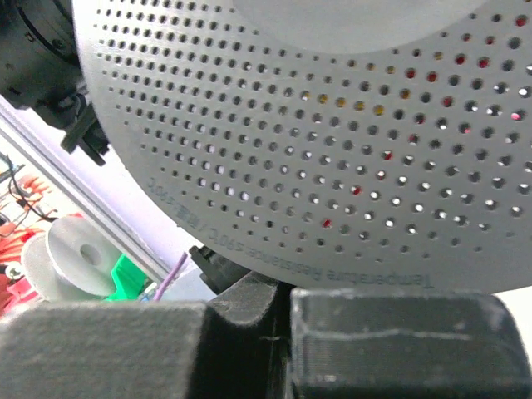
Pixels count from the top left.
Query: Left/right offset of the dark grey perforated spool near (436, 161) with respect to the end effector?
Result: 0.032 m to the right
